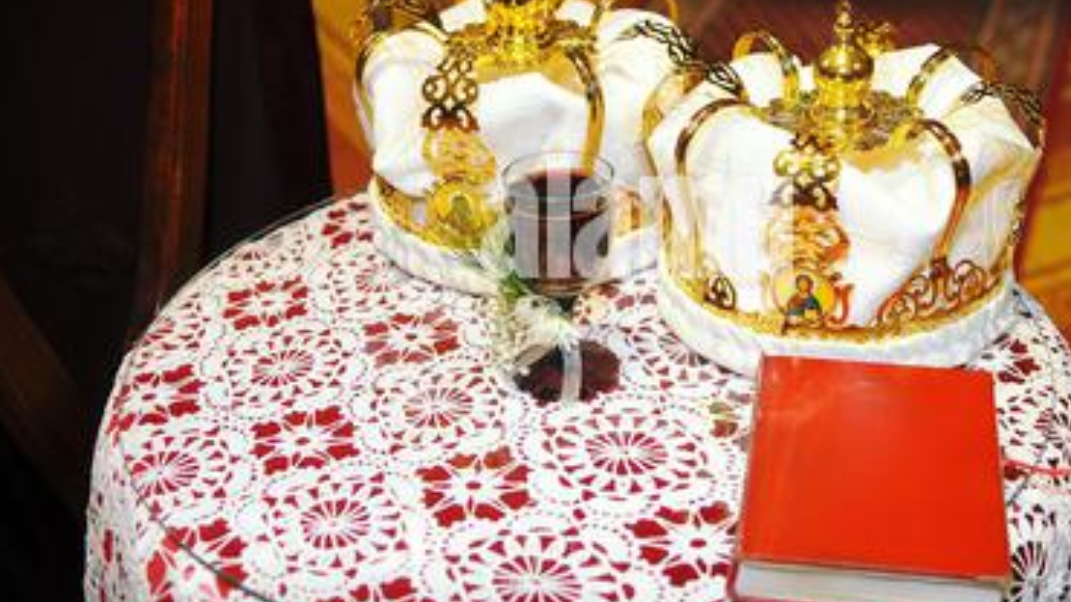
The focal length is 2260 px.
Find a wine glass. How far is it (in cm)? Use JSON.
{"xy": [562, 259], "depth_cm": 124.5}
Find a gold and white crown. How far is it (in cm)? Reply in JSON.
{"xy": [843, 198], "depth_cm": 124.3}
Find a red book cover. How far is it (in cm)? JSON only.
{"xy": [875, 478], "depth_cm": 118.9}
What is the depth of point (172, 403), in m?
1.28
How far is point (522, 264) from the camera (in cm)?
125.6
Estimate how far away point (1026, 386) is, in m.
1.31
